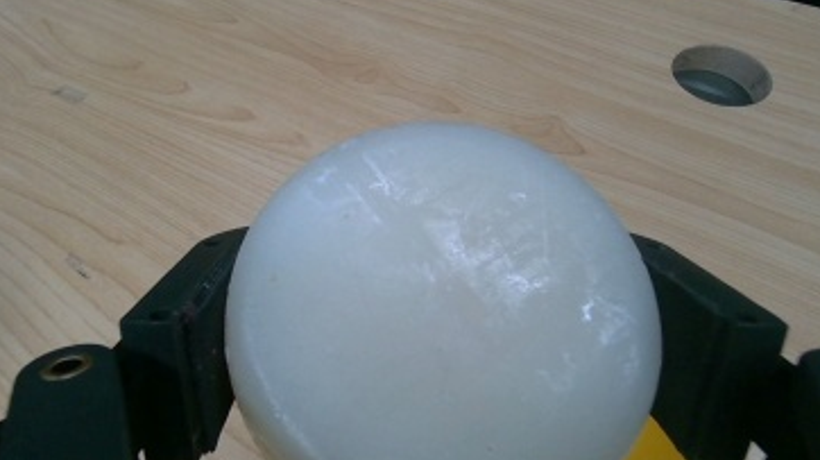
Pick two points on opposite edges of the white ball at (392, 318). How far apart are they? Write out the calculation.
Actual span ≈ 6.3 cm
Endpoints: (227, 318), (658, 318)
Apparent span = 658 - 227 = 431 px
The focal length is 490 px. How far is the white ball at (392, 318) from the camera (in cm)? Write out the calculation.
Distance = focal length × actual span / apparent span = 490 × 6.3 / 431 = 7.2 cm
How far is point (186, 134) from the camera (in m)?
0.27
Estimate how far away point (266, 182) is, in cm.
24.4
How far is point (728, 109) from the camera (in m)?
0.25
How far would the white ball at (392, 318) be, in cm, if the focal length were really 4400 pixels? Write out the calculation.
Distance = focal length × actual span / apparent span = 4400 × 6.3 / 431 = 64.3 cm
